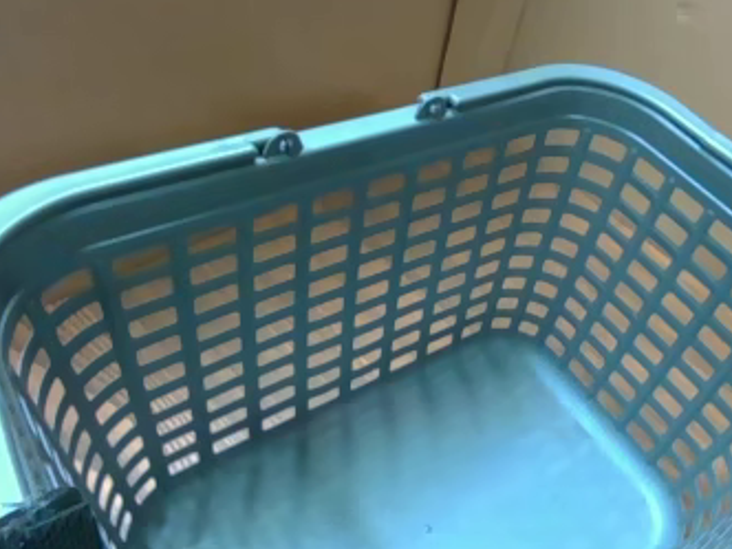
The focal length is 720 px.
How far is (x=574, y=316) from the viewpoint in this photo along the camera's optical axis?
0.577 m

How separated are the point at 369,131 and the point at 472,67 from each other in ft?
1.554

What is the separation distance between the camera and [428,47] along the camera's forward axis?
77.0cm

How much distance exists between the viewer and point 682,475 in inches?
20.11

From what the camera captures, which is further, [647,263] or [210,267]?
[647,263]

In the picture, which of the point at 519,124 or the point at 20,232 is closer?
the point at 20,232

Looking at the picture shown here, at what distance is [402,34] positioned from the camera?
0.735m

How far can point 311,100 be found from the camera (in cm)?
72.0

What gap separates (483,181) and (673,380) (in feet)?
0.671

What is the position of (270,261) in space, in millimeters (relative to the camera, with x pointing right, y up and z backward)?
(-53, 8, -425)

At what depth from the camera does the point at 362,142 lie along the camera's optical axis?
407 mm

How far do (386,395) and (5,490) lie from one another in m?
0.364

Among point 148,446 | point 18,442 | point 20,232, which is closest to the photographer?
point 18,442

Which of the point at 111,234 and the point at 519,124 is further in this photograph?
the point at 519,124

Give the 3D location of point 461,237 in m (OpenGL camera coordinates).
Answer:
(0.071, 0.027, -0.517)

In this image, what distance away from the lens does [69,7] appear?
0.518 meters

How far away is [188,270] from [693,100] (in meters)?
0.539

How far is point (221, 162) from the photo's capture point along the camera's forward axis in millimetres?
366

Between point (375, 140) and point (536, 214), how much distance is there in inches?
7.31

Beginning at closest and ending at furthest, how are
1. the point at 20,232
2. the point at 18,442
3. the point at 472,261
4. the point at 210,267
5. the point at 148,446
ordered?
the point at 18,442
the point at 20,232
the point at 210,267
the point at 148,446
the point at 472,261

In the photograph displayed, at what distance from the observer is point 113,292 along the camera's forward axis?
0.375m

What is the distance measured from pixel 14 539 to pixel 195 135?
603mm

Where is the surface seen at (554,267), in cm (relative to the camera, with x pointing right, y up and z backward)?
(15.4, 0.5, -56.9)
